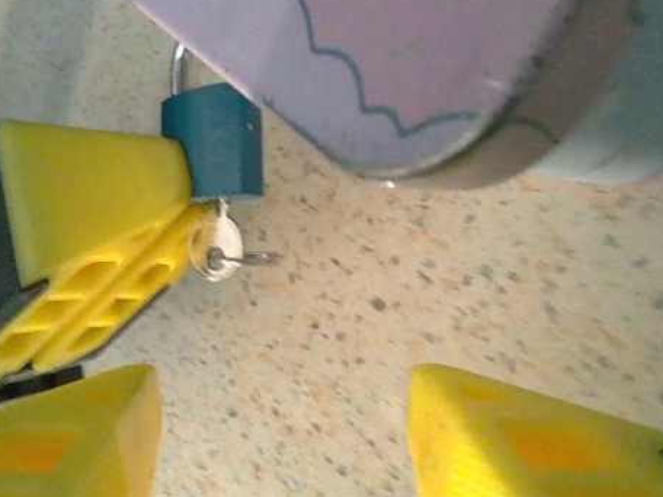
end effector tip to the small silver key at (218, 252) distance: 3.8 cm
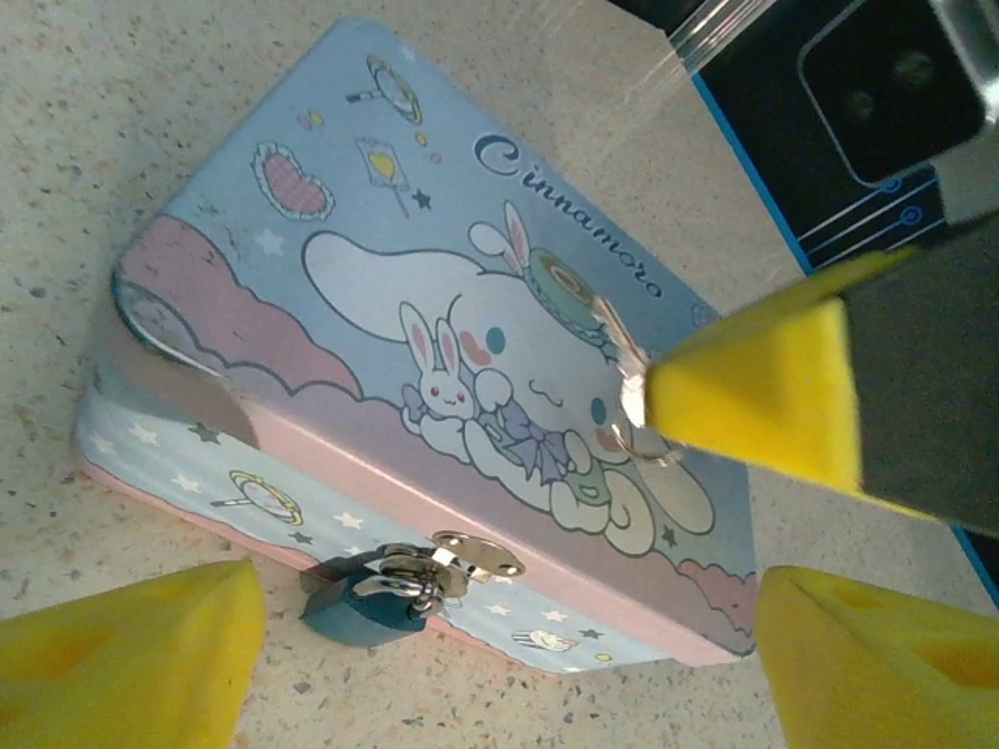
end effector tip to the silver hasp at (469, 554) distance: 4.0 cm
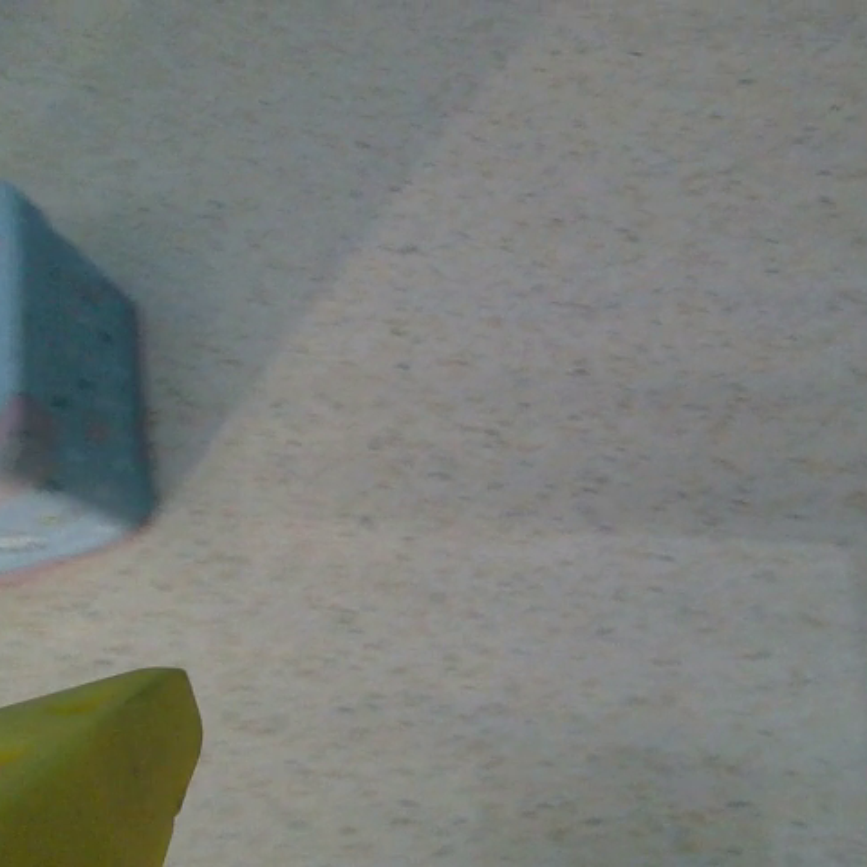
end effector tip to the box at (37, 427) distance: 21.6 cm
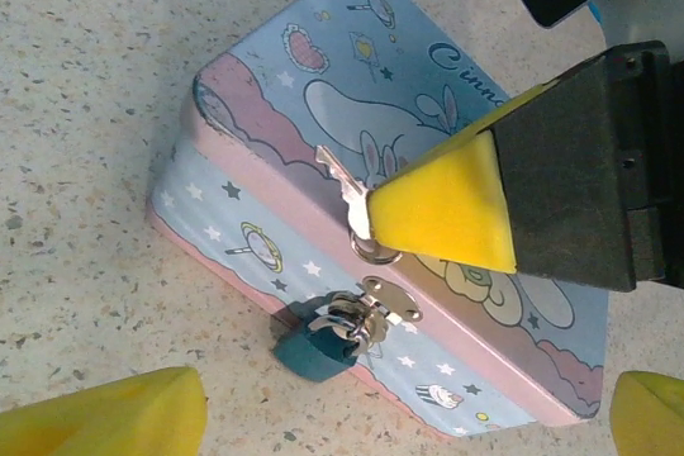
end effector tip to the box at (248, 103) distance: 9.3 cm
